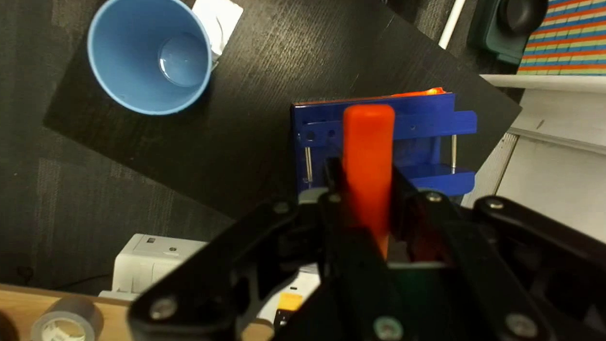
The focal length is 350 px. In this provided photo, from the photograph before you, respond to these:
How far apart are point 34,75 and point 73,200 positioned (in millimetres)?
488

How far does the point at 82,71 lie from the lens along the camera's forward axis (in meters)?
0.408

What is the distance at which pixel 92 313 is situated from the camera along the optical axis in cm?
74.6

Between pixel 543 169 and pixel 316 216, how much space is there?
1.612 m

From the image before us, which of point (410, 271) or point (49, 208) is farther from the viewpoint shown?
point (49, 208)

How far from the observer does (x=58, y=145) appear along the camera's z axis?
4.479ft

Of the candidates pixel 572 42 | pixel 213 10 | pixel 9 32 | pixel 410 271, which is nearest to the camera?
pixel 410 271

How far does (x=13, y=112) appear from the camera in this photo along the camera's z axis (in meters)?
1.332

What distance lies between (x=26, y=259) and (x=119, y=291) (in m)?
0.448

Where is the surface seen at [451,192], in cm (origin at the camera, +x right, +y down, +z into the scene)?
(15.9, 2.4, 38.0)

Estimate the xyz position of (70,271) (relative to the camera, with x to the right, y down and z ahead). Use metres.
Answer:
(-0.960, 0.416, 1.467)

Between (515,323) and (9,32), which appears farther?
(9,32)

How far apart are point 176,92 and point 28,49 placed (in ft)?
4.265

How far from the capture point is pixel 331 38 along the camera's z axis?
431 mm

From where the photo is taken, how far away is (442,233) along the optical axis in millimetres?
99

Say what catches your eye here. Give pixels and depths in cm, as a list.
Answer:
- cup (133, 59): 33.5 cm

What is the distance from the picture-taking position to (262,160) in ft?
1.498

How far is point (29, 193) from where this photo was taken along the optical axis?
139.3 centimetres
